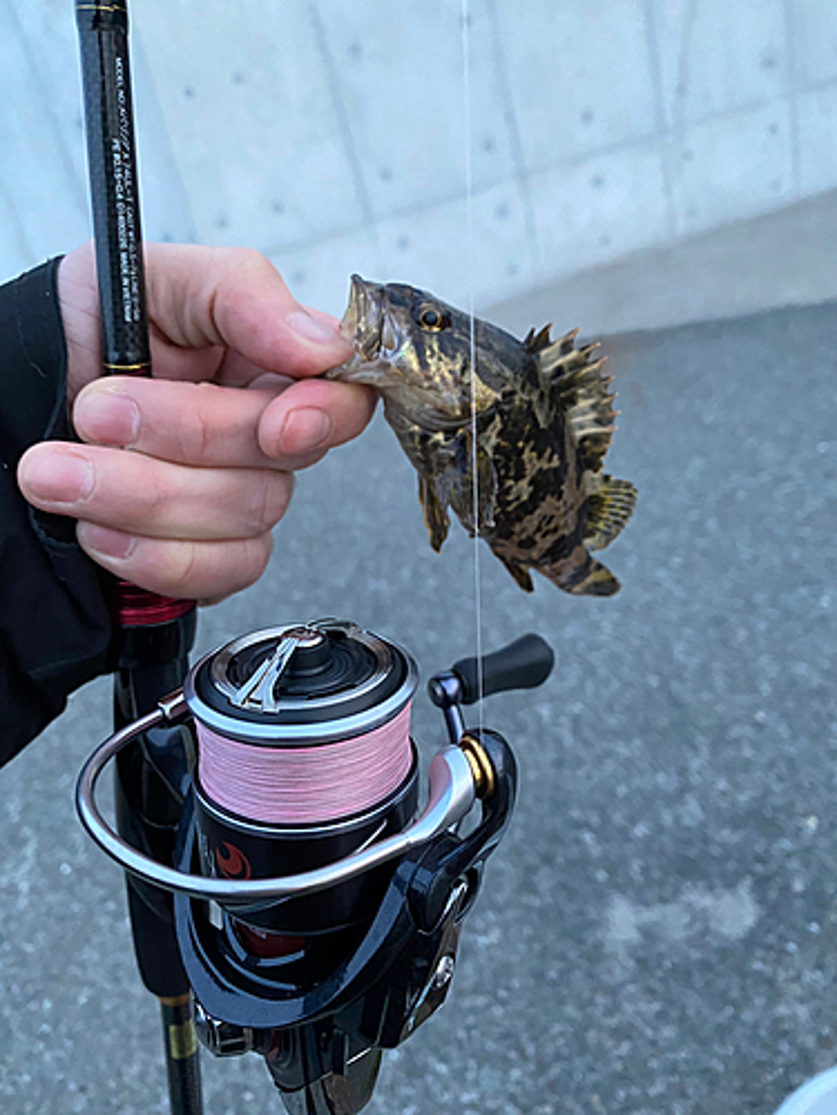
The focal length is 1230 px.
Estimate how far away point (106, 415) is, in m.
0.286
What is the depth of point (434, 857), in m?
0.223
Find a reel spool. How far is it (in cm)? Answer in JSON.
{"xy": [302, 763], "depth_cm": 22.0}
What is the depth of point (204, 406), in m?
0.300
